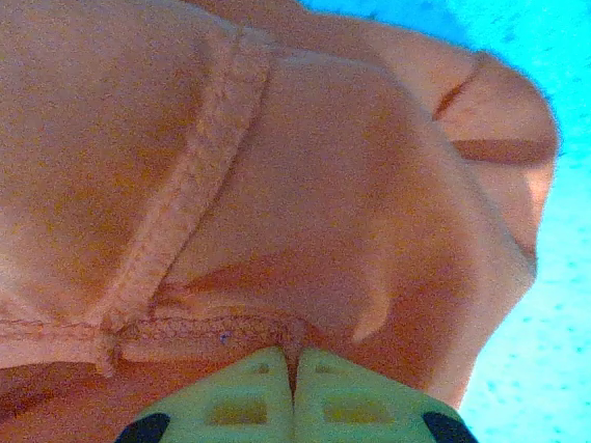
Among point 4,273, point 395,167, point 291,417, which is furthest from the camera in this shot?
point 395,167

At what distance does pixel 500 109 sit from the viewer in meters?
0.134

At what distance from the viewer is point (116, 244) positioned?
0.326 ft

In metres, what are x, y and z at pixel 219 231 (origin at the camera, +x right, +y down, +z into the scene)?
(-0.020, 0.003, 0.104)

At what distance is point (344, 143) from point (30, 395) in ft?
0.347

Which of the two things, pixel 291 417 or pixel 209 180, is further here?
pixel 209 180

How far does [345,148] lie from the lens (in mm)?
116

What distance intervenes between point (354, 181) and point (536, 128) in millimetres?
69

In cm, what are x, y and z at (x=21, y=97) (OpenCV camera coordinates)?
(-6.4, -2.9, 9.3)

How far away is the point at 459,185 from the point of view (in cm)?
11.9

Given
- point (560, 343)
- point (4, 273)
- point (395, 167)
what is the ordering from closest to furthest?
point (4, 273), point (395, 167), point (560, 343)

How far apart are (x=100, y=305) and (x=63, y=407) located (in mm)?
27

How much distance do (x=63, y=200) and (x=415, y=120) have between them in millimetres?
96

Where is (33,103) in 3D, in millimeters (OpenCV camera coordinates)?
(-61, -28, 93)

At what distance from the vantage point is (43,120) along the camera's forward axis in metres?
0.094

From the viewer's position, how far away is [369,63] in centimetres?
12.2

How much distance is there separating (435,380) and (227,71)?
4.08 inches

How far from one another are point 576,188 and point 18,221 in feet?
0.597

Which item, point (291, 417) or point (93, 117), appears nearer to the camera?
point (291, 417)

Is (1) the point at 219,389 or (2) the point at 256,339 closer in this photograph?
(1) the point at 219,389

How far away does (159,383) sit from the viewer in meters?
0.100

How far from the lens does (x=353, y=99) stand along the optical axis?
116mm

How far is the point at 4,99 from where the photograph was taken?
9.2cm
